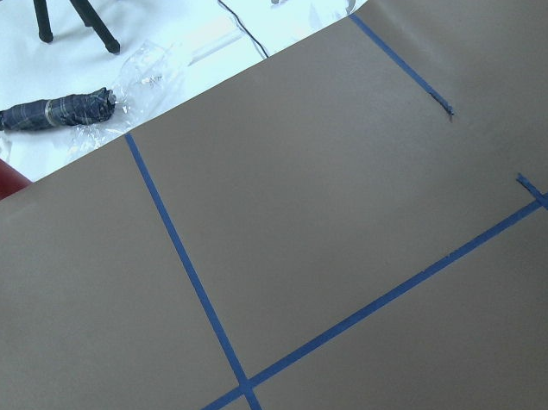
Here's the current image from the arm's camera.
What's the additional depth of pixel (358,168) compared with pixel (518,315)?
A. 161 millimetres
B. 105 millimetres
B.

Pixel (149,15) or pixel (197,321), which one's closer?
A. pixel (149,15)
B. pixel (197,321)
B.

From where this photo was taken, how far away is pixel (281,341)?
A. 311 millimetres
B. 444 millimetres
B.

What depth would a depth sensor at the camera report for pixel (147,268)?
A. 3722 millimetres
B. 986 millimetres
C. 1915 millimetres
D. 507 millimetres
D.

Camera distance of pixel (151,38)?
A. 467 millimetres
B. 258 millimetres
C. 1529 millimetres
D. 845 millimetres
D.

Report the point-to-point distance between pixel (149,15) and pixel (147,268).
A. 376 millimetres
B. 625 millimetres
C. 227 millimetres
B.

